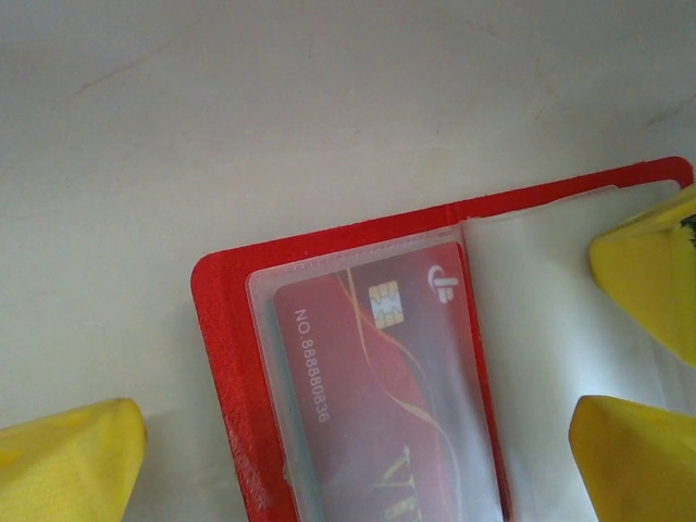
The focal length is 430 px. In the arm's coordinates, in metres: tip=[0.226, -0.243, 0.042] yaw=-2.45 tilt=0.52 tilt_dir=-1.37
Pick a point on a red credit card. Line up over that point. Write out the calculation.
Red credit card: pixel (375, 332)
Where the gripper would land: (346, 406)
Gap right in the image ≈ 0.008 m
Gap up in the image ≈ 0.017 m
Image right, in the arm's axes = (cos(yaw), sin(yaw)) = (cos(-2.45), sin(-2.45)) = (-0.770, -0.638)
Image up, in the arm's axes = (-sin(yaw), cos(yaw)) = (0.638, -0.770)
Move = gap right × image right + gap up × image up = 0.008 × (-0.770, -0.638) + 0.017 × (0.638, -0.770) = (0.005, -0.018) m
Target = tip + move = (0.226, -0.243) + (0.005, -0.018) = (0.231, -0.261) m
Length of the move = √(0.005² + (-0.018)²) = 0.019 m
Lined up before moving (within 0.02 m)? 0.019 < 0.02, so yes
